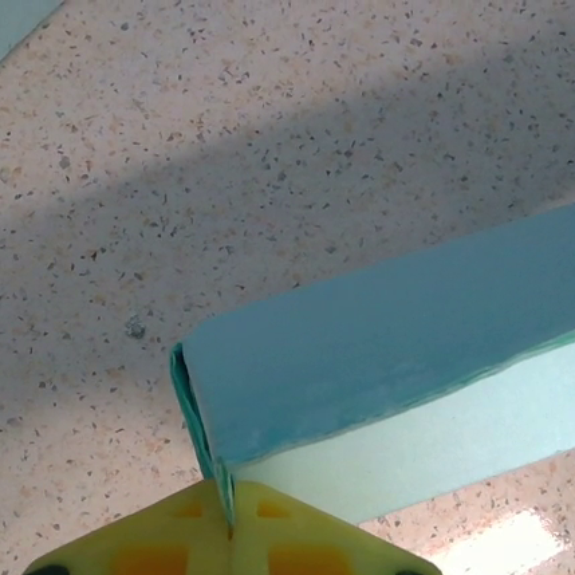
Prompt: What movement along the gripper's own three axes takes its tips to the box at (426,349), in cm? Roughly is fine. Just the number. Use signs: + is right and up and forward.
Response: (+3, +3, +1)

